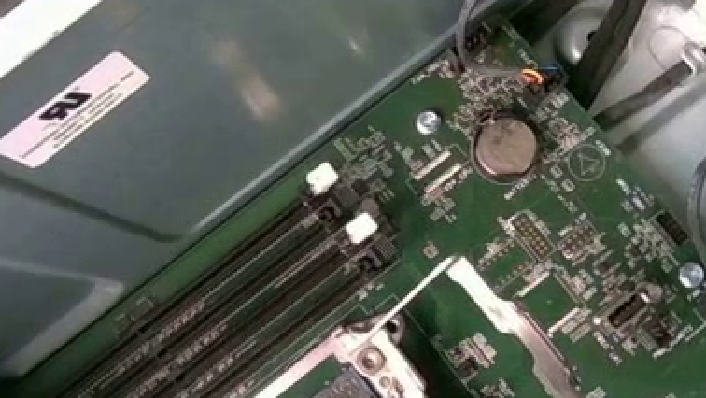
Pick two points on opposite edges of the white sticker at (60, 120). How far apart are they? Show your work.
Actual size: about 3.0 cm
Endpoints: (12, 158), (133, 64)
Size in the image = sqrt((133 - 12)^2 + (158 - 64)^2) = 153 px
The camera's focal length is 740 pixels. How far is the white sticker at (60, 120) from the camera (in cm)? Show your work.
Depth = focal length * actual size / size in the image = 740 * 3.0 / 153 = 14.5 cm
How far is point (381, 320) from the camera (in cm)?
22.2
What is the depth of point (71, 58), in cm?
12.9
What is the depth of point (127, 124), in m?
0.162
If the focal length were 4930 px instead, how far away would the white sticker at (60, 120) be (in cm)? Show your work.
Depth = focal length * actual size / size in the image = 4930 * 3.0 / 153 = 96.7 cm
